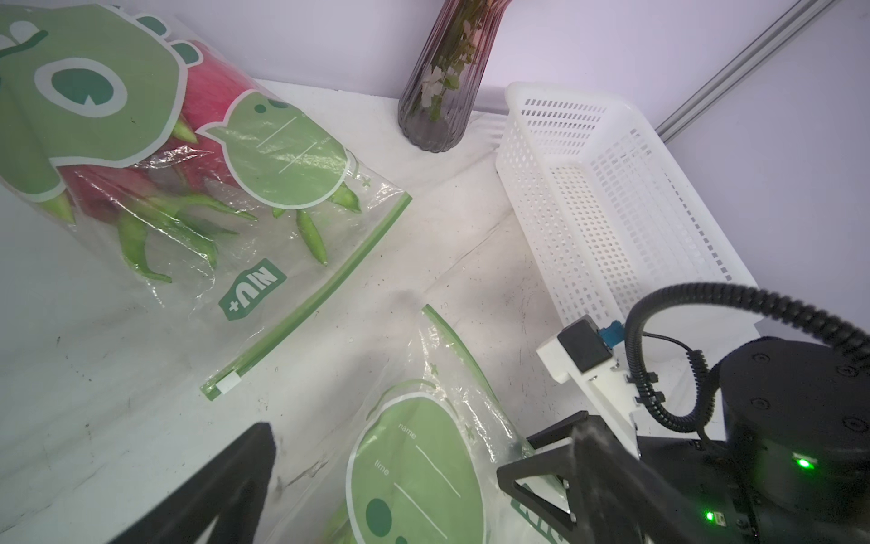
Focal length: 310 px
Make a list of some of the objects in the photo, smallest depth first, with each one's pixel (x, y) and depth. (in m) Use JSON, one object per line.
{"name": "red dragon fruit", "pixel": [100, 191], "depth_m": 0.219}
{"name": "red dragon fruit", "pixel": [202, 160], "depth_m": 0.250}
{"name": "red dragon fruit", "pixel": [213, 84], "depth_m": 0.254}
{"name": "white flower", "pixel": [432, 85], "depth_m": 0.377}
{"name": "purple glass vase", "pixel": [436, 103], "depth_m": 0.390}
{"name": "white plastic basket", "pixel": [609, 219], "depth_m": 0.515}

